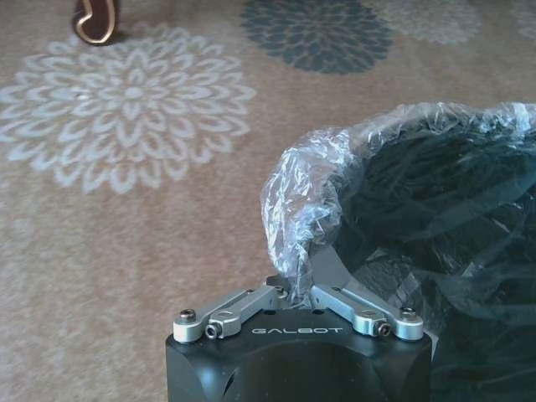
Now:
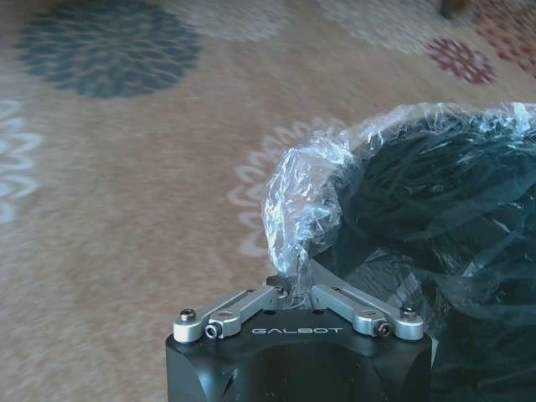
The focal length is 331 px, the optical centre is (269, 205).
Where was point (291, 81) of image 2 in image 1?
[476, 89]
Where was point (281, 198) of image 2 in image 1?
moved
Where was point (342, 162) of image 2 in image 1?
moved
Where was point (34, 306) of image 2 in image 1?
[241, 224]
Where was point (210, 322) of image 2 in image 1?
moved
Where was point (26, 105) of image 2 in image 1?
[244, 64]
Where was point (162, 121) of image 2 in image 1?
[352, 100]
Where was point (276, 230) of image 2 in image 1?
moved
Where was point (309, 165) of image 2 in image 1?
moved
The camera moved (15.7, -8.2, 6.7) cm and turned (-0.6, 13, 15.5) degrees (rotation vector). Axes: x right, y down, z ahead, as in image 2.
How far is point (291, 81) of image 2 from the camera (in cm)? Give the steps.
Match in image 1: (476, 89)
Lens distortion: small
With the camera's turn undone = (476, 89) rotated by (0.6, -13, -15.5) degrees = (351, 59)
Disparity in x = 351 - 291 = 60 px
Pixels from centre = 351 - 269 = 82 px
Depth = (focal length · move right - pixels from centre · move ahead) / disparity = (331 · 15.7 - 82 · 6.7) / 60 = (5196.7 - 549.4) / 60 = 4647.3 / 60 = 77.5 cm
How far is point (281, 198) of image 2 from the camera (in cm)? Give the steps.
Match in image 1: it moved, so can't triangulate
Estimated depth ≈ 17.8 cm
